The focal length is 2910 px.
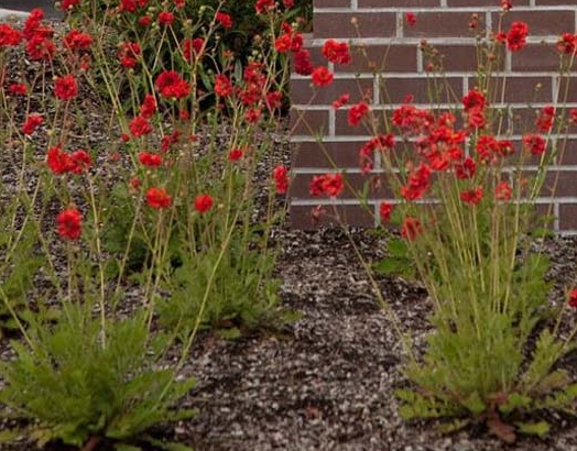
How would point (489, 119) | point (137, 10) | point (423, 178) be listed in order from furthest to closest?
point (137, 10) > point (489, 119) > point (423, 178)

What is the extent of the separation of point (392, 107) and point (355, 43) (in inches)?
10.4

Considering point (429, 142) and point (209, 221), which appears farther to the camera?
point (209, 221)

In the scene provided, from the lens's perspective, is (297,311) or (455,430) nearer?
(455,430)

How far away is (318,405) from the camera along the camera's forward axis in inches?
287

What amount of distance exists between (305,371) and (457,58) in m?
2.71

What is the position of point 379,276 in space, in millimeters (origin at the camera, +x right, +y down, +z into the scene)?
(285, 161, 9120)

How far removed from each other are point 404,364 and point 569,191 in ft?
8.73

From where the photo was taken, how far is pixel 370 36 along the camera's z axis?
10.1m

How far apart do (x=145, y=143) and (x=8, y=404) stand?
265 cm

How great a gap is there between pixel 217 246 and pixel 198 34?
5.39m

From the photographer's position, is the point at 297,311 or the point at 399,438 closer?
the point at 399,438

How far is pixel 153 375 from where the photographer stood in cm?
677

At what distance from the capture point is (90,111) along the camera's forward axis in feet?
41.3

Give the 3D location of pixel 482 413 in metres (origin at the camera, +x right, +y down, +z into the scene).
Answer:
(0.47, 0.45, 6.97)

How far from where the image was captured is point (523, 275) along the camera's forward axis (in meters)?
7.37

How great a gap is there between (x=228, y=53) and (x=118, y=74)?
2605 mm

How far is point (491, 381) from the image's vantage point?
22.7ft

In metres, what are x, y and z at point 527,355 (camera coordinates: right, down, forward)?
(0.64, 0.35, 7.81)

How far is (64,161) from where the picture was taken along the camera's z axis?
6.86 m

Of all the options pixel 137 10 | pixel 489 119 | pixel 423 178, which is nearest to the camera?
pixel 423 178

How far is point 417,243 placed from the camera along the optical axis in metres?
8.48

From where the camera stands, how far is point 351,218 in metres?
10.3
